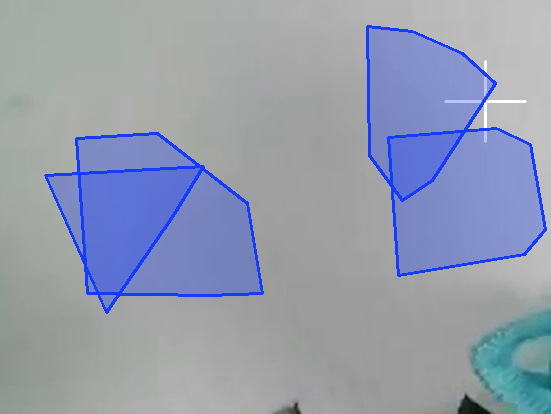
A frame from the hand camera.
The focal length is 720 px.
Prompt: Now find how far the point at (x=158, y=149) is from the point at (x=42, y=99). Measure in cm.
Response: Roughly 7.5 centimeters.

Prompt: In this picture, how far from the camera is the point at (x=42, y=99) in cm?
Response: I'd estimate 41.1 centimeters.

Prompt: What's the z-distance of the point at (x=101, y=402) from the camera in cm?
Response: About 34.6 centimeters.

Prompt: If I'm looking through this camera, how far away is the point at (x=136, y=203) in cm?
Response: Close to 37.8 centimeters.

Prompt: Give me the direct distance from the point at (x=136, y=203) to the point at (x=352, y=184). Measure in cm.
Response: My estimate is 11.1 centimeters.

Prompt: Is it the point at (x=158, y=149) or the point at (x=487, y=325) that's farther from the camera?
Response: It's the point at (x=158, y=149).

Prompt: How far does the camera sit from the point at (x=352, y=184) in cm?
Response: I'd estimate 35.5 centimeters.

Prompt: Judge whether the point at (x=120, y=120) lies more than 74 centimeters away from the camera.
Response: No

